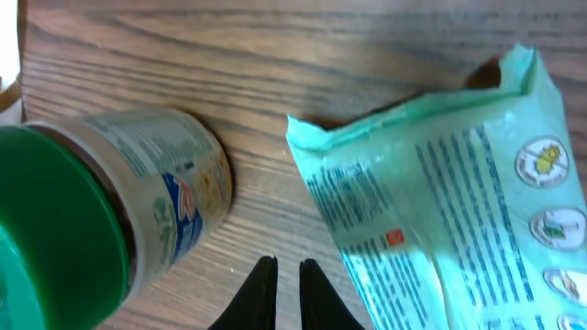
Operator: Which way should the camera pan to push the teal packet at [441, 180] out of the frame as quickly as possible: right or left?
Robot: left
Operator: Of the teal packet at [441, 180] or the jar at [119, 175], which would a right-moving sweep hit last?
Robot: the teal packet
Operator: If the gripper closed right now aiming at the jar, on which side of the jar, from the camera's view, would the gripper close, left or right?
Robot: right
